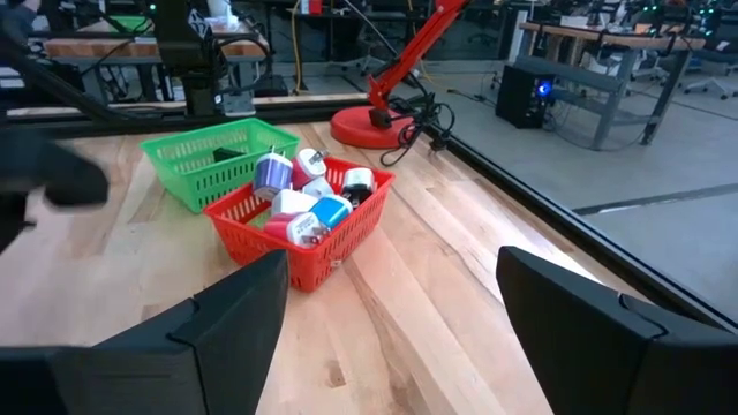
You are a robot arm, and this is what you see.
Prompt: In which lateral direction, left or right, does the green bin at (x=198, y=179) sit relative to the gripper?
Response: left

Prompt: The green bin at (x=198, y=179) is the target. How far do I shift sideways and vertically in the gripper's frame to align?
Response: left by 7.2 inches; down by 2.0 inches

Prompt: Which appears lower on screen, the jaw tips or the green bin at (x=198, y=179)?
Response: the jaw tips

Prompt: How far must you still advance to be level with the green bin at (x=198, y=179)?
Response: 10.7 inches

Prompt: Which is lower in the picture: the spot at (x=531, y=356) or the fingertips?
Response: the spot at (x=531, y=356)

